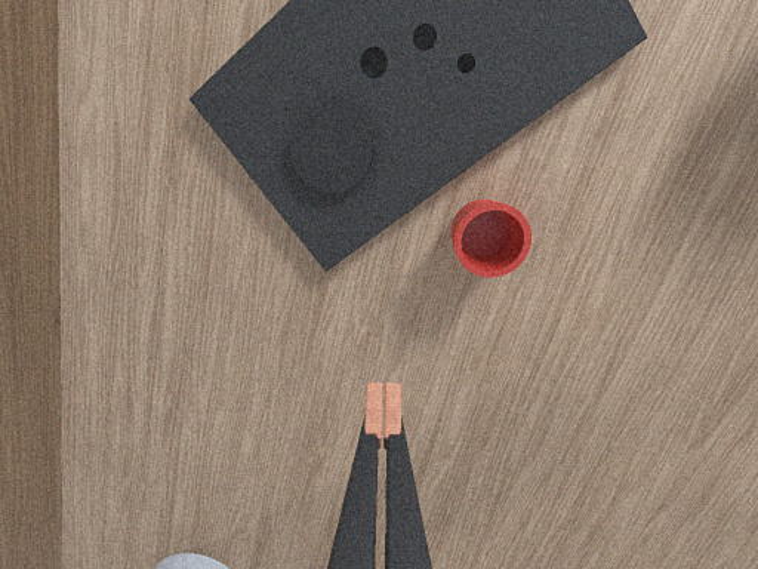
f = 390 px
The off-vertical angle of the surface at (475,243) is 89 degrees.
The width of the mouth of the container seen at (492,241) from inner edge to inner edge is 34 millimetres.
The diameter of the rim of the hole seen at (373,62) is 16 millimetres.
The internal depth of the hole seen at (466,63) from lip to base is 6 millimetres.
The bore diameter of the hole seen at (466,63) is 10 millimetres.
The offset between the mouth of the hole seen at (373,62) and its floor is 7 millimetres.
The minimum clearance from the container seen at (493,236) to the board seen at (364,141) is 18 millimetres.
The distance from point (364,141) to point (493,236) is 98 millimetres.
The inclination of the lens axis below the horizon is 72 degrees.
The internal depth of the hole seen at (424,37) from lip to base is 6 millimetres.
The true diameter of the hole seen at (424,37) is 13 millimetres.
